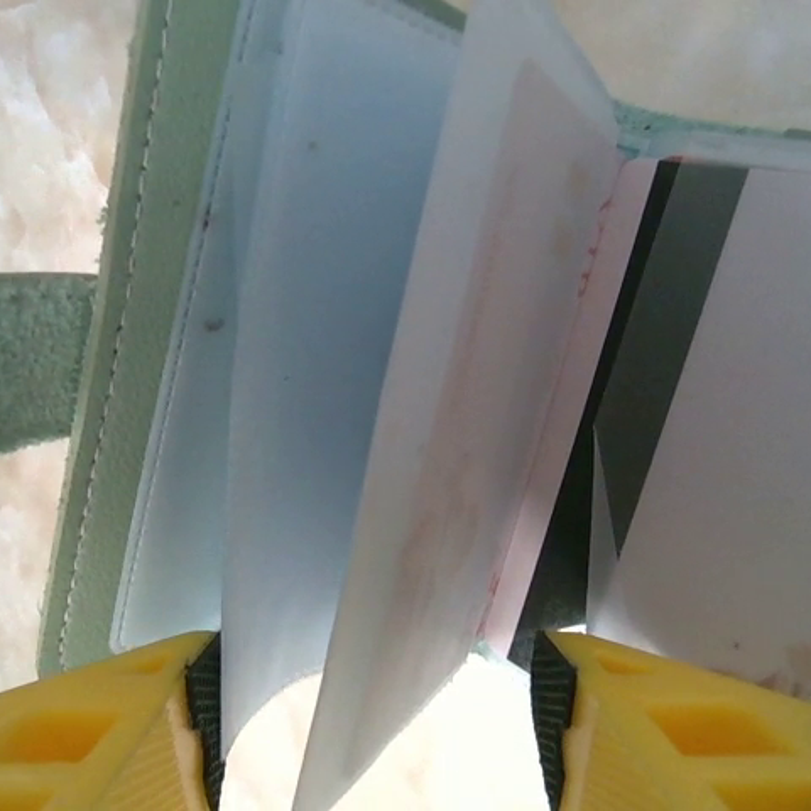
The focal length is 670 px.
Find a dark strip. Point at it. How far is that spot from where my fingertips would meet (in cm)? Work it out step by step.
Where the fingertips would meet: pixel (383, 663), depth ≈ 9.3 cm
Dark strip: pixel (695, 223), depth ≈ 9.6 cm
Ahead = object depth - fingertip depth = 9.6 - 9.3 = 0.3 cm
Right of the fingertips ≈ 4.6 cm
Down from the fingertips ≈ -6.3 cm
Total distance = sqrt(ahead^2 + right^2 + down^2) = sqrt(0.3^2 + 4.6^2 + (-6.3)^2) = 7.8 cm
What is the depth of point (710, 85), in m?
0.106
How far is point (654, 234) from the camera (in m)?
0.099
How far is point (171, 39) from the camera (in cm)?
6.9
